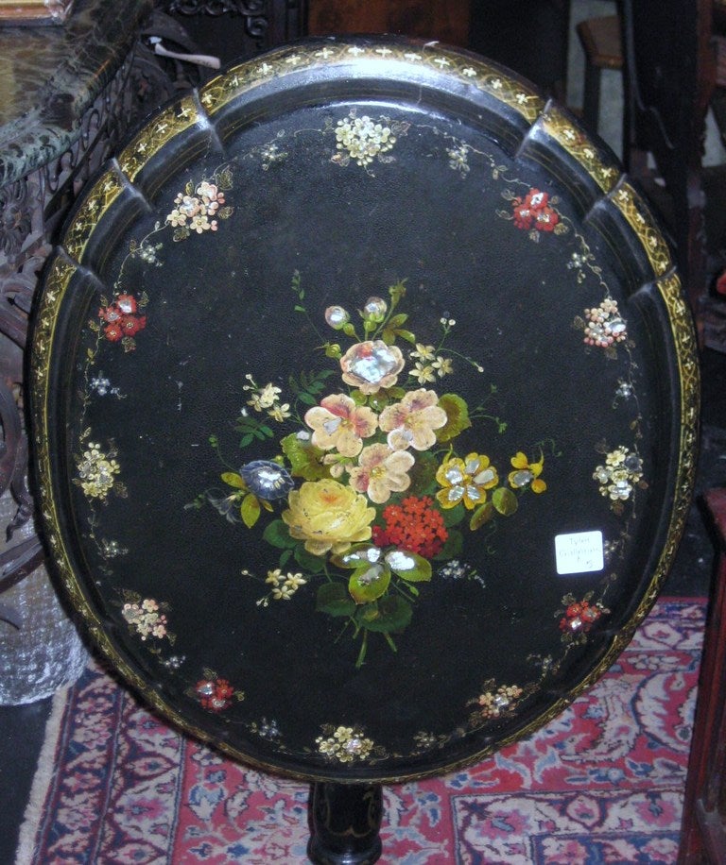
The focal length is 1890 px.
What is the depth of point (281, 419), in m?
1.72
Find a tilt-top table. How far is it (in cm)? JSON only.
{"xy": [361, 418], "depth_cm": 172.6}
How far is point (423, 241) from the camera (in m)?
1.66
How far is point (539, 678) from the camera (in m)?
1.84
